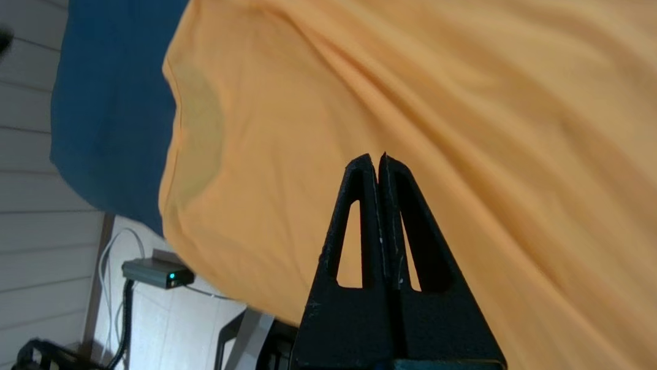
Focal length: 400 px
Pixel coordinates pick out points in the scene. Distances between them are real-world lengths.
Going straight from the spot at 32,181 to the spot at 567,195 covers 154.5 centimeters.
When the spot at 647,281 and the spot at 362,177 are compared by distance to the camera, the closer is the spot at 362,177.
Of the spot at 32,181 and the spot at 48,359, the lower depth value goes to the spot at 48,359.
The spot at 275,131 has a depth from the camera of 36.8 centimeters.
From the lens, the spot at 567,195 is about 24.1 centimeters away.
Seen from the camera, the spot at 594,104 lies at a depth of 23.2 centimeters.
